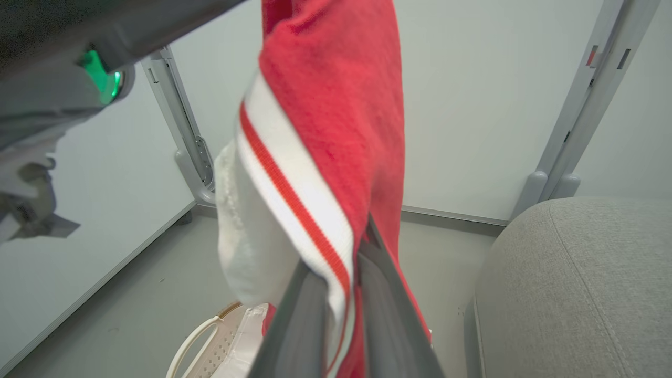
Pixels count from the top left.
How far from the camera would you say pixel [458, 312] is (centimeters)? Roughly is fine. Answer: 56 cm
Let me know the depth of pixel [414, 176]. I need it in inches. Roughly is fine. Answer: 27 in
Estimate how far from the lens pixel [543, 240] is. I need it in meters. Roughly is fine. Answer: 0.32 m
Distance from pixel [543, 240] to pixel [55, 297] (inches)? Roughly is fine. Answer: 34 in
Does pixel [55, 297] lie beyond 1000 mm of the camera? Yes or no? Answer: No
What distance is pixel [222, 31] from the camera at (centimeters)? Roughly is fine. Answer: 61 cm
